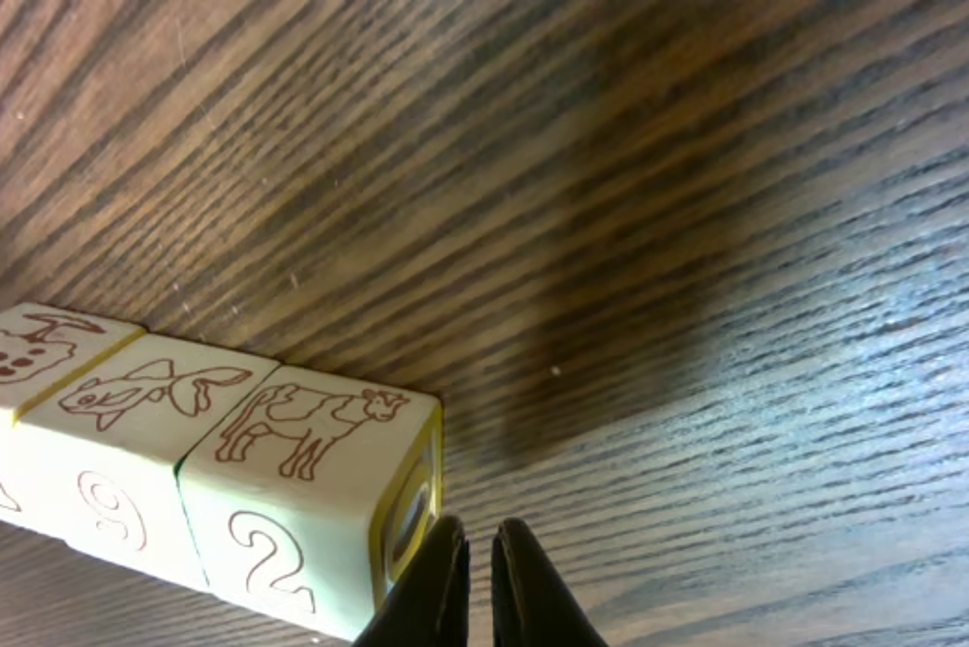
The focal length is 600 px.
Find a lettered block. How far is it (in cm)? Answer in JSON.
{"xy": [108, 436], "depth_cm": 9.1}
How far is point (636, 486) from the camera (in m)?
0.100
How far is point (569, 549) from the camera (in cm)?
11.2
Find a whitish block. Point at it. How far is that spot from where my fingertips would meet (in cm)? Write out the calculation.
Where the fingertips would meet: at (475, 552), depth: about 9.5 cm
Whitish block: at (310, 475), depth: about 8.6 cm
Ahead = object depth - fingertip depth = 8.6 - 9.5 = -0.9 cm
Right of the fingertips: about -2.3 cm
Down from the fingertips: about -1.4 cm
Distance = sqrt(ahead^2 + right^2 + down^2) = sqrt((-0.9)^2 + (-2.3)^2 + (-1.4)^2) = 2.8 cm
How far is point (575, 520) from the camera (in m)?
0.108
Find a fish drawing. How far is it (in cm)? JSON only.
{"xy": [104, 399], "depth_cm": 9.8}
